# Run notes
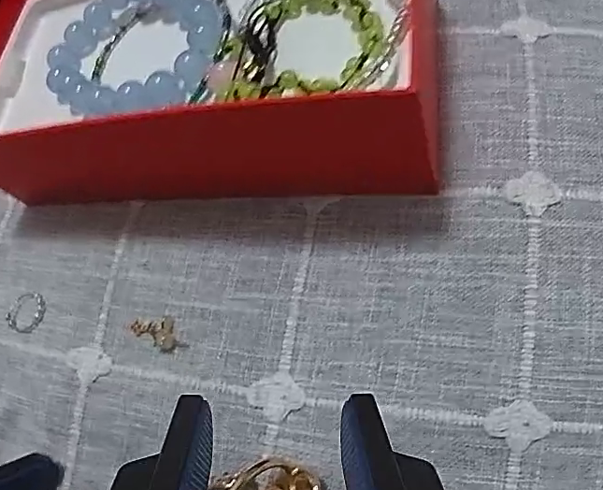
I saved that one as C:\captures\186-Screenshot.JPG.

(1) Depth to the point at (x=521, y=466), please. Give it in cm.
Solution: The point at (x=521, y=466) appears at a camera distance of 14.1 centimeters.
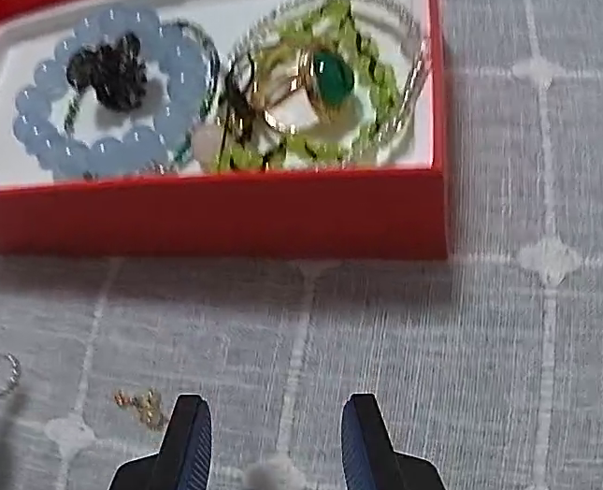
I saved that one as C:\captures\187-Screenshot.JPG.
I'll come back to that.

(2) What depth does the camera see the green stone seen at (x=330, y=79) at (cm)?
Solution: The distance between the camera and the green stone seen at (x=330, y=79) comes out to 14.6 centimeters.
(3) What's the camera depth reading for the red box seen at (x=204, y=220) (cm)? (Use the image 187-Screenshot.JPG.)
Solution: By my estimate, the red box seen at (x=204, y=220) is 16.0 centimeters from the camera.
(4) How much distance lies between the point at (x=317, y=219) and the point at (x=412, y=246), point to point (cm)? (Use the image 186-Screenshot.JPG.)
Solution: The point at (x=412, y=246) lies at a distance from the point at (x=317, y=219) of about 3.4 centimeters.
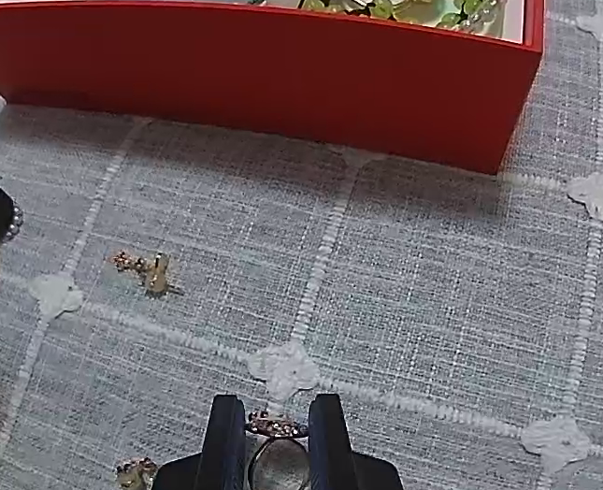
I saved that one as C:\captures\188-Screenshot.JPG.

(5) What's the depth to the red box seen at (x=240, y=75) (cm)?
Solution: The depth of the red box seen at (x=240, y=75) is 14.8 centimeters.
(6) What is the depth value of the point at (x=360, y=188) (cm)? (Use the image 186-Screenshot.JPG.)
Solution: The z-distance from the camera to the point at (x=360, y=188) is 18.6 centimeters.
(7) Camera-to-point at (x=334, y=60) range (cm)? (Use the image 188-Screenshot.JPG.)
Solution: The depth of the point at (x=334, y=60) is 13.2 centimeters.
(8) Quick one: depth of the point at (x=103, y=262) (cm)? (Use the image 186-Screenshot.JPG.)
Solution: By my estimate, the point at (x=103, y=262) is 21.2 centimeters from the camera.
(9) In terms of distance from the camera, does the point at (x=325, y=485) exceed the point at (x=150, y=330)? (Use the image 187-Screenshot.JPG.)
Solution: no
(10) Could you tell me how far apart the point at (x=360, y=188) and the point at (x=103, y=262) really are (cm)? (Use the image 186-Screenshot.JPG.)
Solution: Going straight from the point at (x=360, y=188) to the point at (x=103, y=262) covers 10.1 centimeters.
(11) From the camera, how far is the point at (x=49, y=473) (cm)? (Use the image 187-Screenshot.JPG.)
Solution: The point at (x=49, y=473) has a depth from the camera of 17.1 centimeters.
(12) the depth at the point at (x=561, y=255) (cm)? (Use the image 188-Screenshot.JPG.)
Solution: The distance between the camera and the point at (x=561, y=255) comes out to 14.6 centimeters.
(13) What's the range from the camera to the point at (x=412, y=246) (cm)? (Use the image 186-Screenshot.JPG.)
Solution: From where the picture was taken, the point at (x=412, y=246) is about 17.7 centimeters away.
